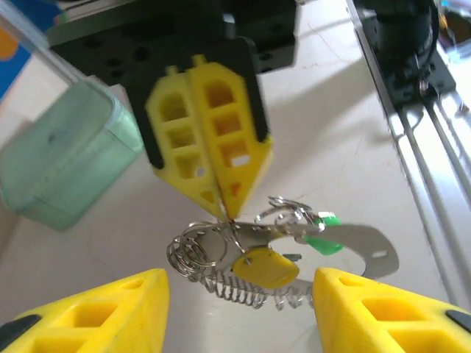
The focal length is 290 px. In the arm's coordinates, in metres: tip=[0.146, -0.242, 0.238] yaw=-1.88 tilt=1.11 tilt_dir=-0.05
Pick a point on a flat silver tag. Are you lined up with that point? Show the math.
Flat silver tag: pixel (364, 246)
Spot straight below the gripper: (356, 339)
Error right in the picture ≈ 0.035 m
Error up in the picture ≈ 0.030 m
Picture right, in the arm's axes = (cos(yaw), sin(yaw)) = (cos(-1.88), sin(-1.88)) = (-0.304, -0.953)
Picture up, in the arm's axes = (-sin(yaw), cos(yaw)) = (0.953, -0.304)
Move = error right * picture right + error up * picture up = 0.035 * (-0.304, -0.953) + 0.030 * (0.953, -0.304) = (0.018, -0.042) m
Goal = tip + move = (0.146, -0.242) + (0.018, -0.042) = (0.164, -0.284) m
Length of the move = sqrt(0.018^2 + (-0.042)^2) = 0.046 m
Lined up (within 0.02 m)? 0.046 >= 0.02, so no
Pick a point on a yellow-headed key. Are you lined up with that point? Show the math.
Yellow-headed key: pixel (268, 268)
Spot straight below the gripper: (356, 339)
Error right in the picture ≈ -0.009 m
Error up in the picture ≈ 0.018 m
Picture right, in the arm's axes = (cos(yaw), sin(yaw)) = (cos(-1.88), sin(-1.88)) = (-0.304, -0.953)
Picture up, in the arm's axes = (-sin(yaw), cos(yaw)) = (0.953, -0.304)
Move = error right * picture right + error up * picture up = -0.009 * (-0.304, -0.953) + 0.018 * (0.953, -0.304) = (0.020, 0.003) m
Goal = tip + move = (0.146, -0.242) + (0.020, 0.003) = (0.166, -0.239) m
Length of the move = sqrt(0.020^2 + 0.003^2) = 0.02022 m
Lined up (within 0.02 m)? 0.02022 >= 0.02, so no
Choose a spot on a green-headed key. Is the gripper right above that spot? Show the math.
Green-headed key: pixel (327, 246)
Spot straight below the gripper: (356, 339)
Error right in the picture ≈ 0.019 m, ignoring height (the point only appears left of the landing spot because of the viewpoint)
Error up in the picture ≈ 0.030 m
Picture right, in the arm's axes = (cos(yaw), sin(yaw)) = (cos(-1.88), sin(-1.88)) = (-0.304, -0.953)
Picture up, in the arm's axes = (-sin(yaw), cos(yaw)) = (0.953, -0.304)
Move = error right * picture right + error up * picture up = 0.019 * (-0.304, -0.953) + 0.030 * (0.953, -0.304) = (0.023, -0.027) m
Goal = tip + move = (0.146, -0.242) + (0.023, -0.027) = (0.169, -0.269) m
Length of the move = sqrt(0.023^2 + (-0.027)^2) = 0.035 m
Lined up (within 0.02 m)? 0.035 >= 0.02, so no
